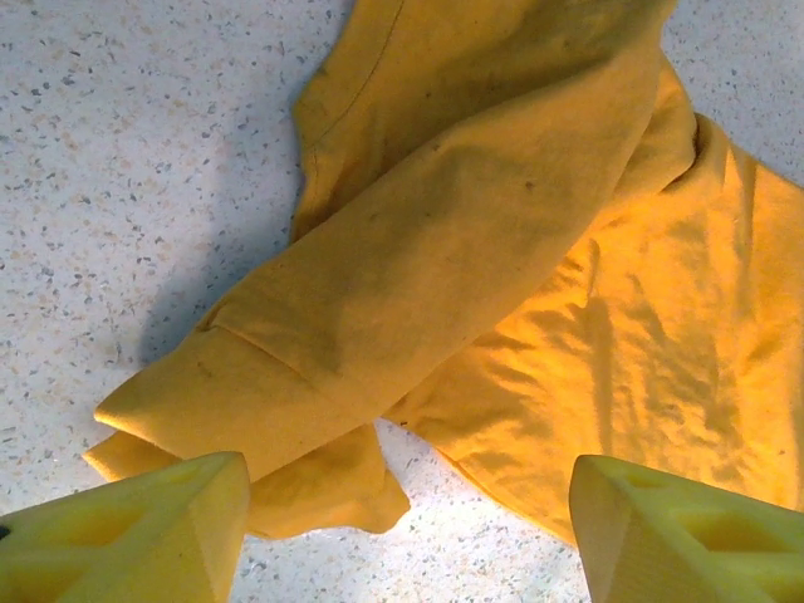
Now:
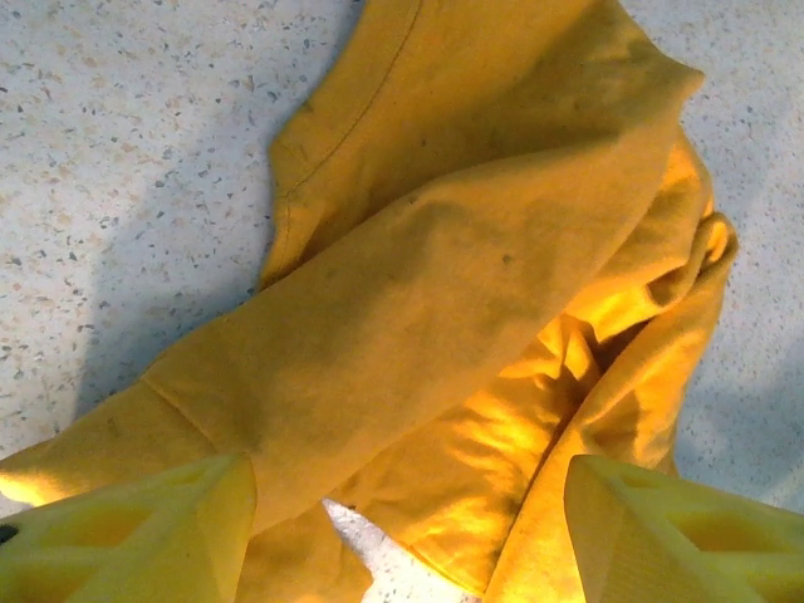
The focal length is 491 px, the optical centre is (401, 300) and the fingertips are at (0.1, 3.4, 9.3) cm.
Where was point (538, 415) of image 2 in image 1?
[567, 342]
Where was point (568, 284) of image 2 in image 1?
[588, 200]
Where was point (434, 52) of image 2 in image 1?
[429, 12]
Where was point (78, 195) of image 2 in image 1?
[137, 143]
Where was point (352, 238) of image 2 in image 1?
[386, 184]
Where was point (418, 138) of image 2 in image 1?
[423, 92]
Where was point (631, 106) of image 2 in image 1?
[615, 34]
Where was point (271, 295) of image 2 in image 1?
[319, 238]
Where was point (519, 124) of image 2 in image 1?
[515, 67]
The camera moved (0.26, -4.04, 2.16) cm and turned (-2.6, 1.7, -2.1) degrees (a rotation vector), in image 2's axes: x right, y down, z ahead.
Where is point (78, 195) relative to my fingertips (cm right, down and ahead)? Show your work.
Match in image 1: (137, 143)
Lens distortion: small
Without the rotation = (137, 143) rotated by (2.6, -1.7, 2.1) degrees = (120, 105)
Disparity in y = 105 - 195 = -90 px
Pixels from centre = 105 - 300 = -195 px
Depth = (focal length * move down - pixels from centre * move ahead) / disparity = (491 * (-4.04) - (-195) * 2.16) / (-90) = (-1983.64 - (-421.2)) / (-90) = -1562.44 / (-90) = 17.4 cm
Right of the camera ~ -11.7 cm
Down from the camera ~ -3.8 cm
From the fingertips = (right, down, depth) - fingertips = (-11.7, -3.8, 17.4) - (0.1, 3.4, 9.3) = (-11.8, -7.2, 8.1) cm
Would the fingertips close on that exact spot? no
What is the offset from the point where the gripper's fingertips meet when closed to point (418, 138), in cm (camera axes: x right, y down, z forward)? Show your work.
Match in image 1: (423, 92)
Lens distortion: small
Without the rotation = (423, 92) rotated by (2.6, -1.7, 2.1) degrees = (417, 66)
Disparity in y = 66 - 138 = -72 px
Pixels from centre = 66 - 300 = -234 px
Depth = (focal length * move down - pixels from centre * move ahead) / disparity = (491 * (-4.04) - (-234) * 2.16) / (-72) = (-1983.64 - (-505.44)) / (-72) = -1478.2 / (-72) = 20.5 cm
Right of the camera = (x - centre x) * depth / focal length = (418 - 401) * 20.5 / 491 = 0.7 cm
Down from the camera = (y - centre y) * depth / focal length = (138 - 300) * 20.5 / 491 = -6.8 cm
From the fingertips = (right, down, depth) - fingertips = (0.7, -6.8, 20.5) - (0.1, 3.4, 9.3) = (0.6, -10.2, 11.2) cm
Would the fingertips close on that exact spot? no
